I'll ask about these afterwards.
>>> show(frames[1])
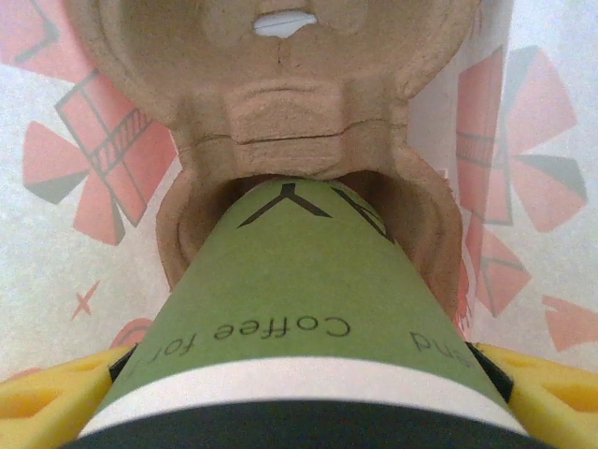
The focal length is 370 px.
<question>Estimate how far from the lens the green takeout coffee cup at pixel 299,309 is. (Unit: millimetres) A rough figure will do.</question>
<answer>60 mm</answer>
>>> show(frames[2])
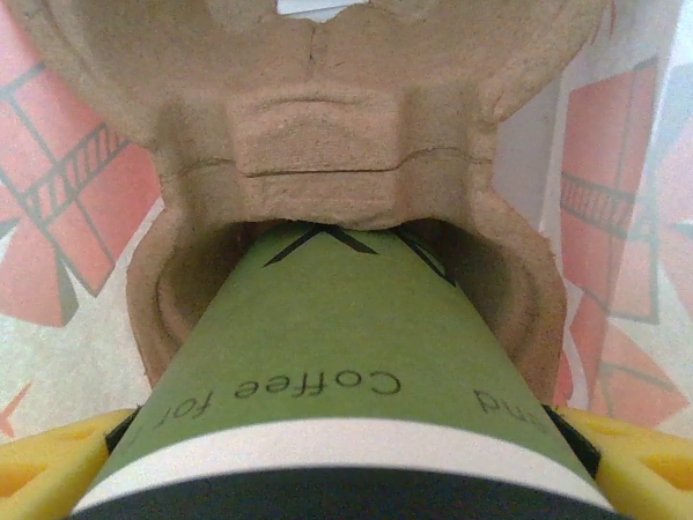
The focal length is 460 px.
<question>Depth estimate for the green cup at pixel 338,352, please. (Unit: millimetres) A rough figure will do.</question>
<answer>62 mm</answer>
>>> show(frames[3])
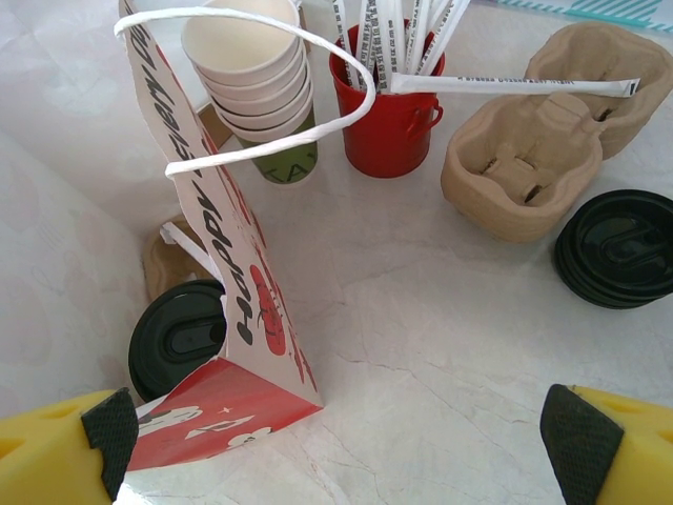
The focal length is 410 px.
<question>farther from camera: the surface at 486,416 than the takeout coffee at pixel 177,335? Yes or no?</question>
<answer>yes</answer>
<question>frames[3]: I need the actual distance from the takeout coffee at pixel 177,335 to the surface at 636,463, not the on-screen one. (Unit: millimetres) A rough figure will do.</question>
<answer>244 mm</answer>
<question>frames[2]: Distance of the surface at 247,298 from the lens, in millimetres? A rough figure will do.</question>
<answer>79 mm</answer>
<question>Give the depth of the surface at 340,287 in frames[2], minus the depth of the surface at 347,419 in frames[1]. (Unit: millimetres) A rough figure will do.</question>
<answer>34 mm</answer>
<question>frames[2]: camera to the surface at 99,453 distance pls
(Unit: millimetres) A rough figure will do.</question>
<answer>72 mm</answer>
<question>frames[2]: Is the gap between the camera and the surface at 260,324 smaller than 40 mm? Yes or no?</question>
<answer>no</answer>
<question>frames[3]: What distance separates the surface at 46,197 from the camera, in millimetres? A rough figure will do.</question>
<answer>275 mm</answer>
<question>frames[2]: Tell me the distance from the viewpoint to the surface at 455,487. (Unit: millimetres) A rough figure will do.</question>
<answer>46 mm</answer>
